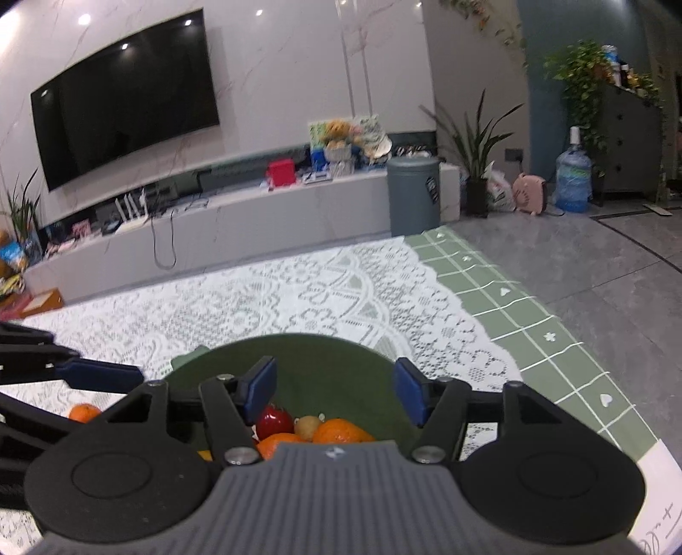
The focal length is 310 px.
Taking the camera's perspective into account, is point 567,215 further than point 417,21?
Yes

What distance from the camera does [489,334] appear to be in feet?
1.04

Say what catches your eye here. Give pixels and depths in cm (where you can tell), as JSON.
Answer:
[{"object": "TV bench", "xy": [213, 222], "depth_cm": 149.7}, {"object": "lone orange", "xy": [84, 413]}, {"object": "grey bin", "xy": [414, 194], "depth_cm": 135.5}, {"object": "green checked cloth", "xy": [533, 325], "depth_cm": 31.3}]

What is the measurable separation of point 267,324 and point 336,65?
1635 millimetres

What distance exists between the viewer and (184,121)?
1369mm

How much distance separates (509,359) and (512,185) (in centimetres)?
190.1

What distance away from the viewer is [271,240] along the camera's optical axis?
1591 millimetres

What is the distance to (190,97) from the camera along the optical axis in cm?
131.0

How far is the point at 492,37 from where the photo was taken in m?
1.39

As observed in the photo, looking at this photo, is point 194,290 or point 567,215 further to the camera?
point 567,215

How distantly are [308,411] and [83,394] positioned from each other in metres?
0.31

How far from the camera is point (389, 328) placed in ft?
1.14

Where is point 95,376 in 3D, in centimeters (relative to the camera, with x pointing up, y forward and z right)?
(-4.7, 13.1, -12.9)

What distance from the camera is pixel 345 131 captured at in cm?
157.6

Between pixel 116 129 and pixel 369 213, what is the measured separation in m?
1.50

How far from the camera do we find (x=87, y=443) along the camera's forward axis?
0.05 metres

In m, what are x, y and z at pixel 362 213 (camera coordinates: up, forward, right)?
(0.379, 1.594, 0.136)
